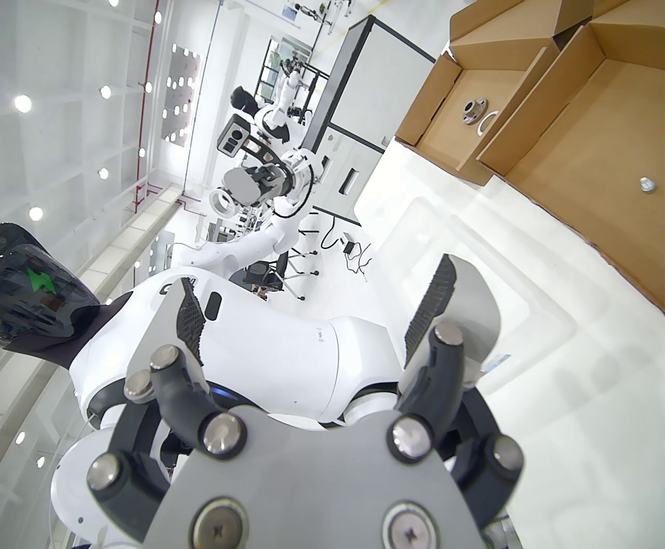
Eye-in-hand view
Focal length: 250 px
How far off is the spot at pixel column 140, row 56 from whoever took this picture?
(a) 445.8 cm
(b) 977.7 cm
a
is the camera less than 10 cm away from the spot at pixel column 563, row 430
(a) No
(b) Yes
a
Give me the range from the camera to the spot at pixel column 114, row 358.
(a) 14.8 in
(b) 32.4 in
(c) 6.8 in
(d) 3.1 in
a
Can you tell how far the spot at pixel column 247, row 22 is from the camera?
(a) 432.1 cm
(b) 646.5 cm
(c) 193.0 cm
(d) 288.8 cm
a
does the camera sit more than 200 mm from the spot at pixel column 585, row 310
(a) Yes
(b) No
a
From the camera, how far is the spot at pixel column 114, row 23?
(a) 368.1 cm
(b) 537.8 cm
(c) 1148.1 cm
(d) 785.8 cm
a
